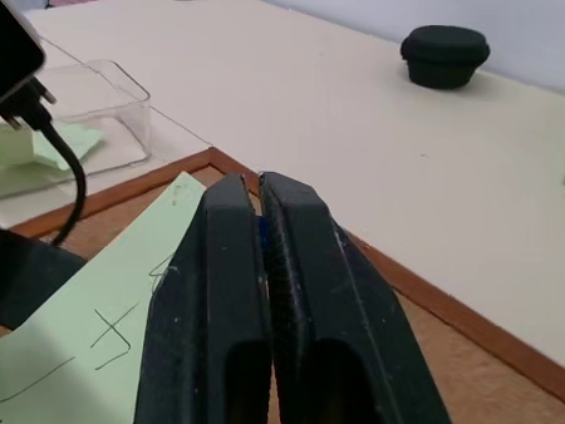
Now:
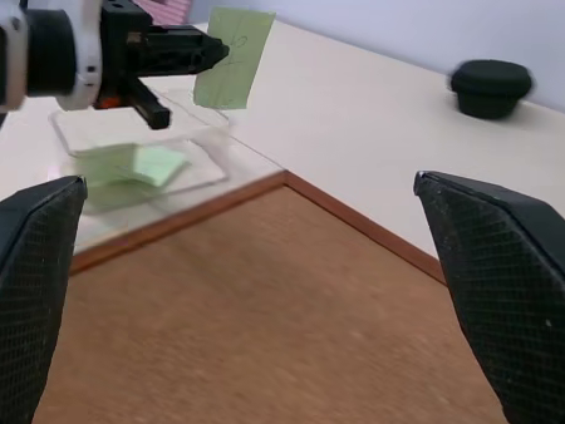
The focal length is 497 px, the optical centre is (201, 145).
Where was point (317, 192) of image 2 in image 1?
[244, 173]
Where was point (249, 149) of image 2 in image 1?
[177, 126]
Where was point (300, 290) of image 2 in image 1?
hidden
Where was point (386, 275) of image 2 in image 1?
hidden
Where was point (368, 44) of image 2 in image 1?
[321, 13]
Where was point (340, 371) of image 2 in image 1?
hidden
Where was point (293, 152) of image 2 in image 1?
[226, 128]
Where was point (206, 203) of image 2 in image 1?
[115, 188]
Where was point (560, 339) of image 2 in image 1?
on the gripper
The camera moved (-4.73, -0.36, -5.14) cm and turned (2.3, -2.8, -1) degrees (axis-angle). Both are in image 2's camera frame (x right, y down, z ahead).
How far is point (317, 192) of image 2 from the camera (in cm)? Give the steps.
Match in image 1: (244, 173)
Lens distortion: small
Corrected for the turn = (244, 173) rotated by (-2.3, 2.8, 1) degrees = (268, 194)
Shift in x = 268 - 317 = -49 px
Pixels from centre = 268 - 201 = 67 px
Depth = (focal length · move right - pixels from centre · move ahead) / shift = (497 · (-4.73) - 67 · (-5.14)) / (-49) = (-2350.81 - (-344.38)) / (-49) = -2006.43 / (-49) = 40.9 cm
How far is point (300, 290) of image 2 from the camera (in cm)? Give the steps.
Match in image 1: hidden, so can't triangulate
Depth ≈ 31.6 cm
